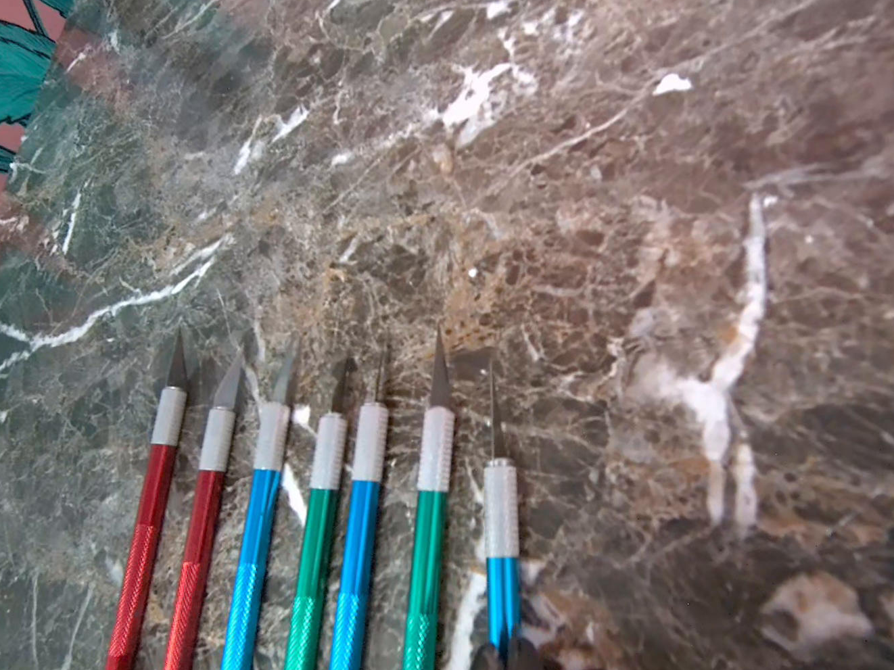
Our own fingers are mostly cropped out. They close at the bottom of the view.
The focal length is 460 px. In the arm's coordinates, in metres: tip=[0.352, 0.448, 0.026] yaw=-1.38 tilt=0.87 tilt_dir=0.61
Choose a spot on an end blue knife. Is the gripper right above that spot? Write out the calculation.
End blue knife: pixel (502, 588)
Spot straight below the gripper: (521, 652)
Gap right in the image ≈ -0.003 m
Gap up in the image ≈ 0.013 m
Image right, in the arm's axes = (cos(yaw), sin(yaw)) = (cos(-1.38), sin(-1.38)) = (0.190, -0.982)
Image up, in the arm's axes = (-sin(yaw), cos(yaw)) = (0.982, 0.190)
Move = gap right × image right + gap up × image up = -0.003 × (0.190, -0.982) + 0.013 × (0.982, 0.190) = (0.012, 0.005) m
New position = tip + move = (0.352, 0.448) + (0.012, 0.005) = (0.364, 0.453) m
Distance to move = √(0.012² + 0.005²) = 0.013 m
Lined up (within 0.02 m)? 0.013 < 0.02, so yes
